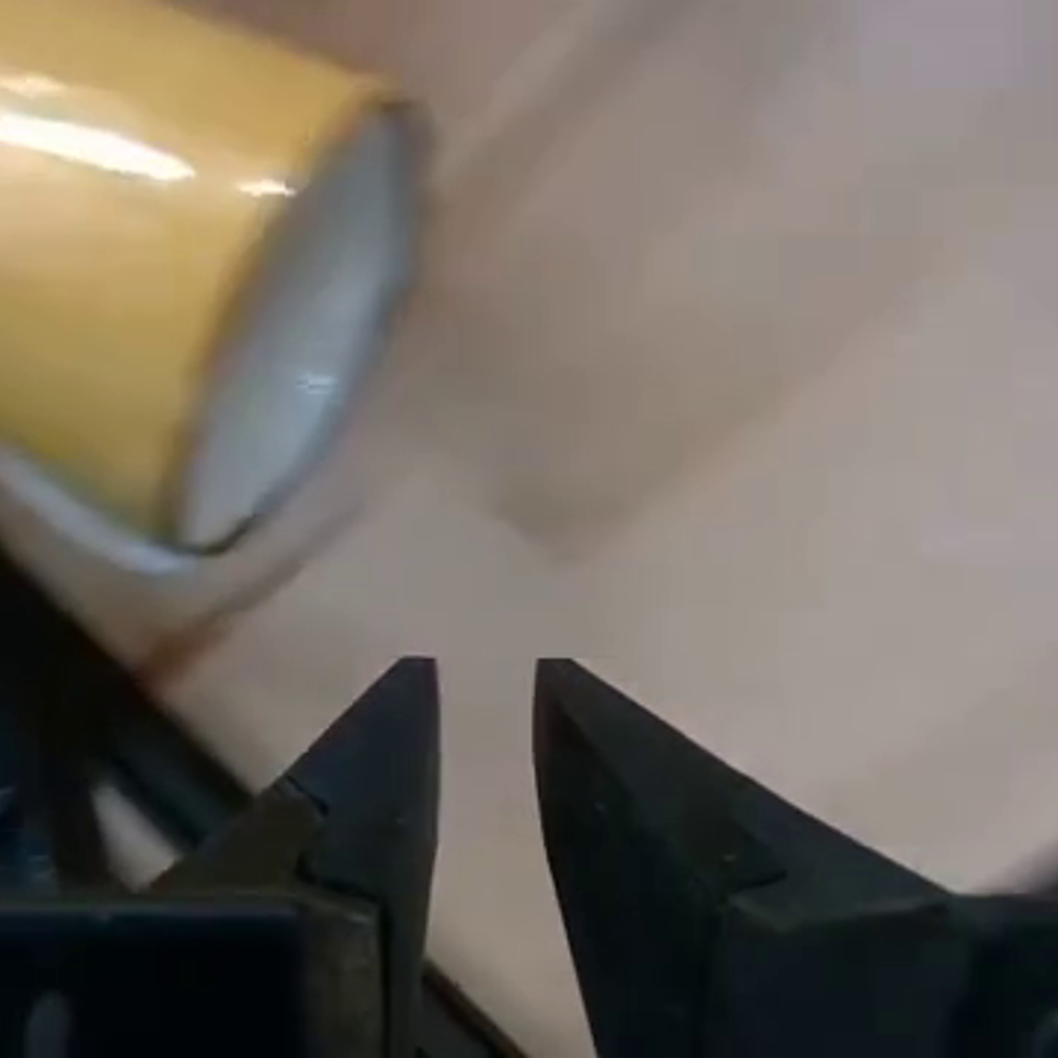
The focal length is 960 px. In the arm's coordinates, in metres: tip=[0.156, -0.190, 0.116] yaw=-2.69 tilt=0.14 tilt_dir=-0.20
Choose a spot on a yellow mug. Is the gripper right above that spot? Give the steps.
Yellow mug: at (72, 192)
Where the gripper would land: (508, 475)
Offset right in the image ≈ -0.069 m
Offset up in the image ≈ 0.060 m
Image right, in the arm's axes = (cos(yaw), sin(yaw)) = (cos(-2.69), sin(-2.69)) = (-0.900, -0.436)
Image up, in the arm's axes = (-sin(yaw), cos(yaw)) = (0.436, -0.900)
Move = offset right × image right + offset up × image up = -0.069 × (-0.900, -0.436) + 0.060 × (0.436, -0.900) = (0.088, -0.024) m
Target = tip + move = (0.156, -0.190) + (0.088, -0.024) = (0.244, -0.214) m
Distance to move = √(0.088² + (-0.024)²) = 0.091 m
Lined up (within 0.02 m)? 0.091 ≥ 0.02, so no
